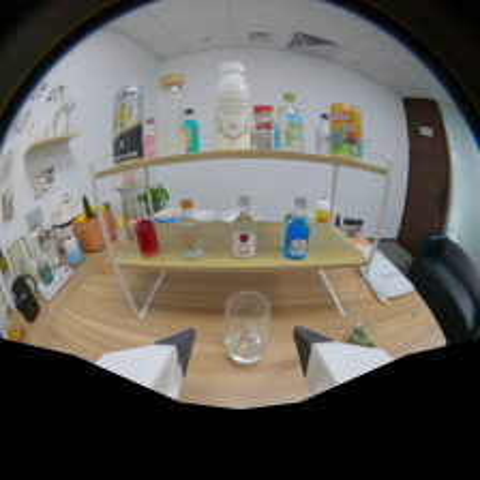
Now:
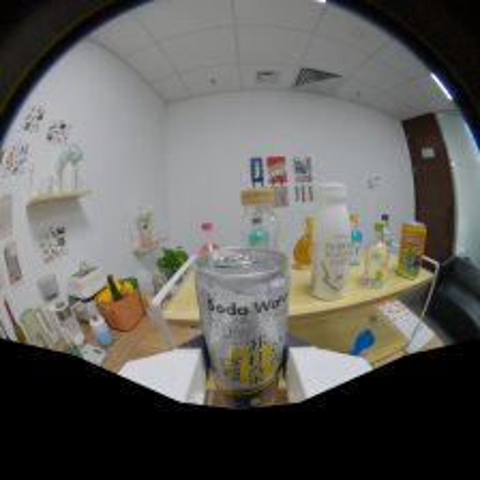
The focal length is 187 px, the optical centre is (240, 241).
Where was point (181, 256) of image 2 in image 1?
[159, 191]
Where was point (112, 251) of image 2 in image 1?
[95, 188]
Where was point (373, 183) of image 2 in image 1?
[365, 143]
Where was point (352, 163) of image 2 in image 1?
hidden
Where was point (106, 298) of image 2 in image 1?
[80, 220]
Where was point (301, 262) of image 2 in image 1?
hidden
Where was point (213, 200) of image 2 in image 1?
hidden
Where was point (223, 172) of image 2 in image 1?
[210, 117]
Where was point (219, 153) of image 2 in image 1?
[207, 100]
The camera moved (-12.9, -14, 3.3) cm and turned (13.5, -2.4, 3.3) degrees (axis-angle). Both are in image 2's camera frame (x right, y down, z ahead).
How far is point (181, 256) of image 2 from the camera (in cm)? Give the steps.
In image 1: (159, 191)
Lens distortion: too large to triangulate
Depth by eye ≈ 141.5 cm
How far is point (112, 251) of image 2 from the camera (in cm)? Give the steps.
In image 1: (95, 188)
Lens distortion: too large to triangulate
Depth by eye ≈ 102.8 cm
